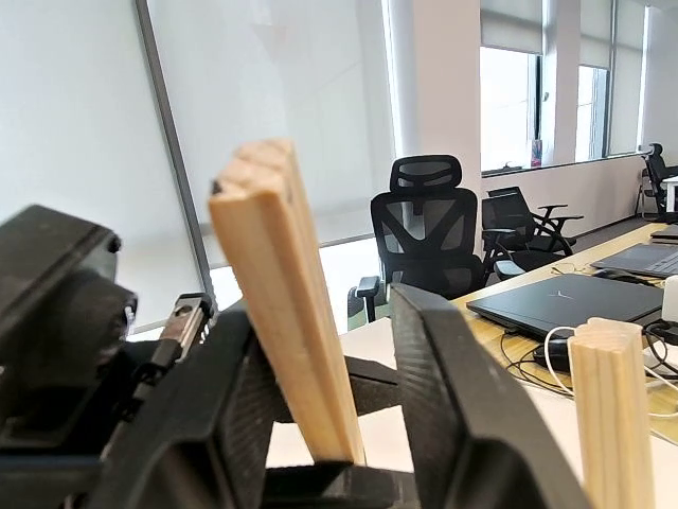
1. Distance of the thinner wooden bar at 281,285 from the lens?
Close to 2.1 inches.
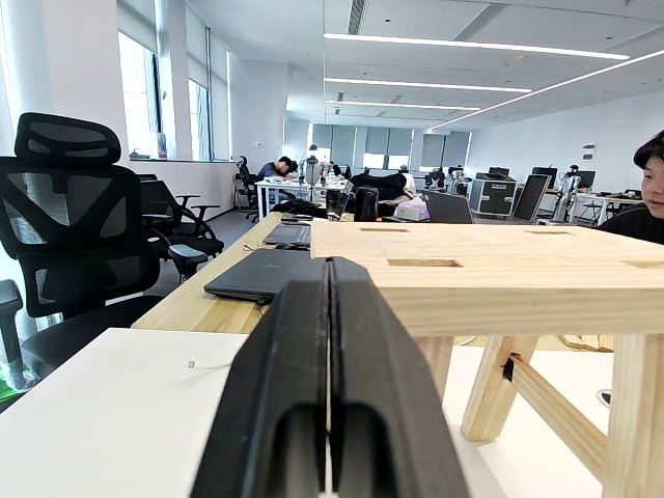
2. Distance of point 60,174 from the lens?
Close to 44.4 inches.
